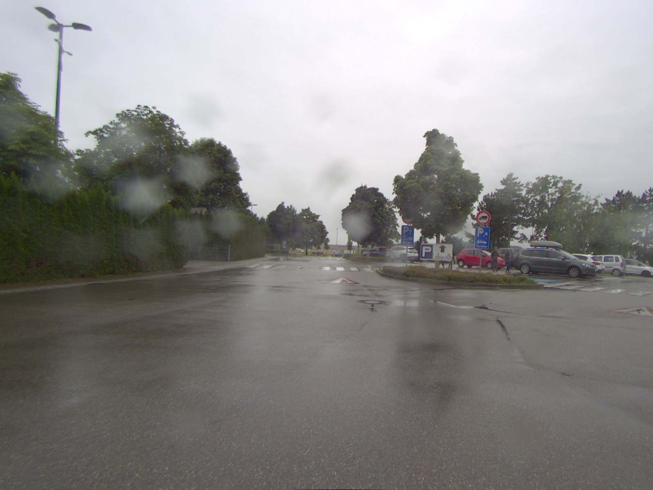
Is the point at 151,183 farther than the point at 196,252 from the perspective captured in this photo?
No

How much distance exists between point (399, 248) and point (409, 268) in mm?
25444

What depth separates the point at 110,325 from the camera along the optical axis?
15.1 m

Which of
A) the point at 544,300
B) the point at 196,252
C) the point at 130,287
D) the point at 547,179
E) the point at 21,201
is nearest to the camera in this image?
the point at 544,300

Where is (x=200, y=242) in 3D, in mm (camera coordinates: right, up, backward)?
(-7682, 156, -24863)

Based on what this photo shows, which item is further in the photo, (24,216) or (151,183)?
(151,183)

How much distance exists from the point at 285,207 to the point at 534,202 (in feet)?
138

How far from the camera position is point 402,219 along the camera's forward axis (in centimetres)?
1910

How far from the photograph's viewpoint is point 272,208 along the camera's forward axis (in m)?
54.9

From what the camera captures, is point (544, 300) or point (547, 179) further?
point (547, 179)

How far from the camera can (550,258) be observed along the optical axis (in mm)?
24813

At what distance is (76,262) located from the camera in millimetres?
13725

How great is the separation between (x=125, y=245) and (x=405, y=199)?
38.3ft

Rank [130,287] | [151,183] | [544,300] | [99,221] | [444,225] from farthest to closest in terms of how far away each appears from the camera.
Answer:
[151,183], [444,225], [130,287], [99,221], [544,300]

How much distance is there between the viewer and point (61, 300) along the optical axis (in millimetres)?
13166

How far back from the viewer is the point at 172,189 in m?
24.6

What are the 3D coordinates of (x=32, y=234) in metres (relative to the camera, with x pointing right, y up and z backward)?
(-8.69, 0.29, -12.29)

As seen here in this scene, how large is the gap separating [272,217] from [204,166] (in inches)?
664

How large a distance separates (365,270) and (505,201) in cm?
4967

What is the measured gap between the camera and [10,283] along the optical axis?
1160 cm

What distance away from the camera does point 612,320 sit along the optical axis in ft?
26.9

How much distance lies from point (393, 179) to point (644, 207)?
57902 mm

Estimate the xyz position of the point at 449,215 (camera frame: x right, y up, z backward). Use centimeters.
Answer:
(546, 124, -1756)
